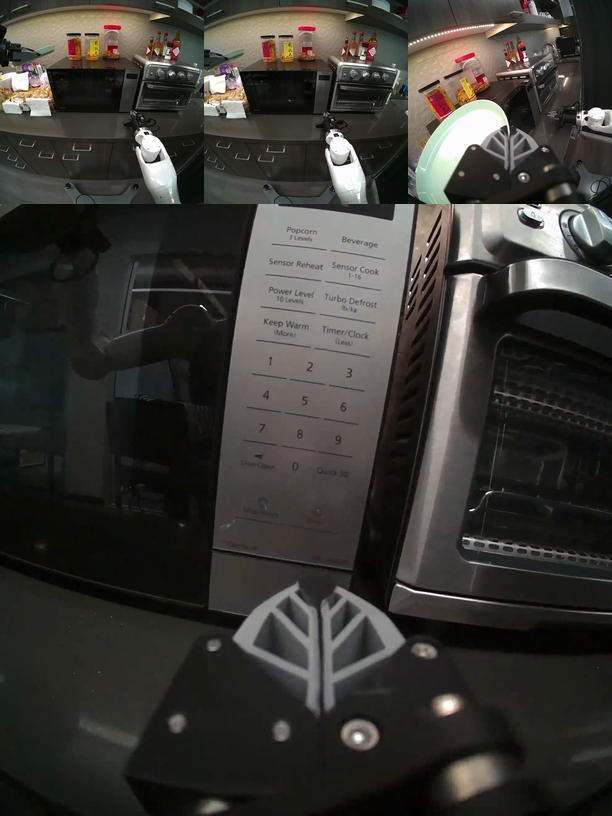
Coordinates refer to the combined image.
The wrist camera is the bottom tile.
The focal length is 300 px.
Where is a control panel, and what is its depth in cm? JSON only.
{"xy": [303, 374], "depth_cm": 15.4}
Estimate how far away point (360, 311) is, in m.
0.146
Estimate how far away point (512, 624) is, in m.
0.182
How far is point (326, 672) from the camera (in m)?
0.069
